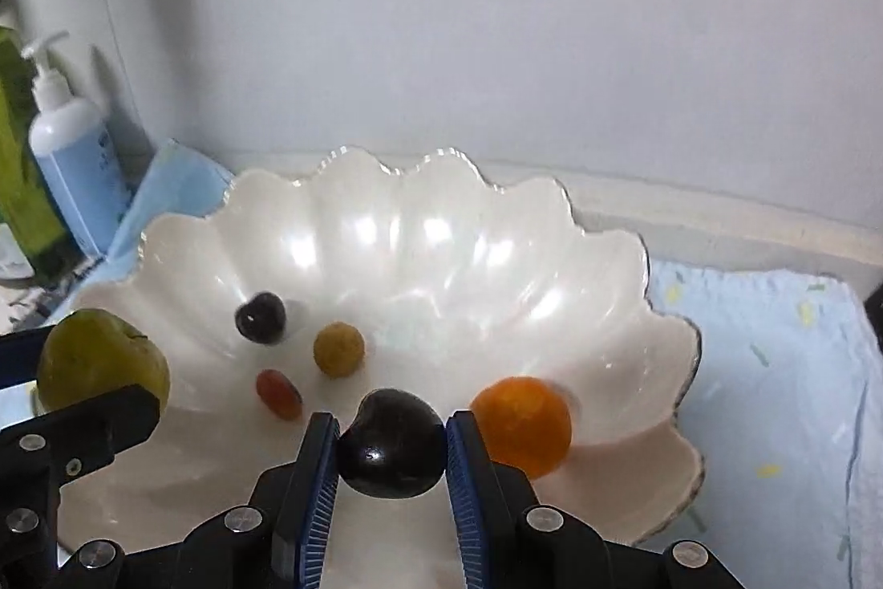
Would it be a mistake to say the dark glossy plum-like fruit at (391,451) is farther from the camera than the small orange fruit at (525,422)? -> yes
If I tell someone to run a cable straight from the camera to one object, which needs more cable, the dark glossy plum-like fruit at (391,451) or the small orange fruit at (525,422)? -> the small orange fruit
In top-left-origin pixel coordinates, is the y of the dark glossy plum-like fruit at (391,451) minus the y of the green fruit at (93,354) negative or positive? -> positive
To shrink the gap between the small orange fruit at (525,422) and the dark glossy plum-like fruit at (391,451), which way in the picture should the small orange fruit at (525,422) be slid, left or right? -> left
